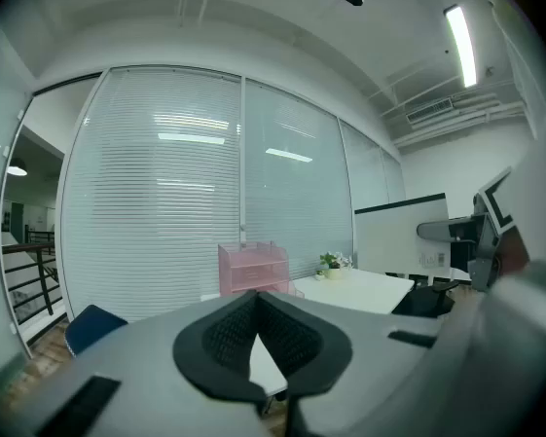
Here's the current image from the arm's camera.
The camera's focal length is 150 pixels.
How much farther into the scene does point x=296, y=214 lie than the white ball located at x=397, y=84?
Not found.
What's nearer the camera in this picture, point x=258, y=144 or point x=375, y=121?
Point x=258, y=144.
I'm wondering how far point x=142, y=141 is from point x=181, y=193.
41.9 centimetres.
